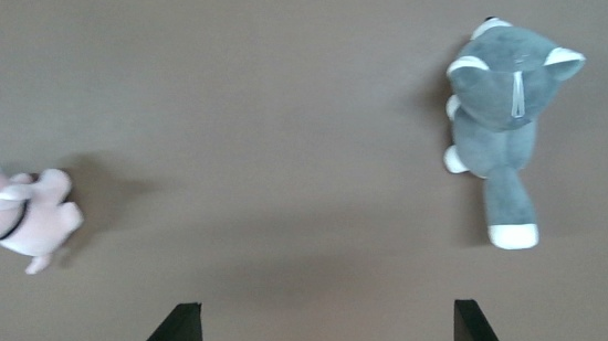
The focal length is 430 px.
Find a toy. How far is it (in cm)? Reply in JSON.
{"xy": [38, 222], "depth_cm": 56.5}
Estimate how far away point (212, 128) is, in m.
0.61
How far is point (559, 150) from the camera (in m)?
0.59
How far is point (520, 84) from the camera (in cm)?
44.2
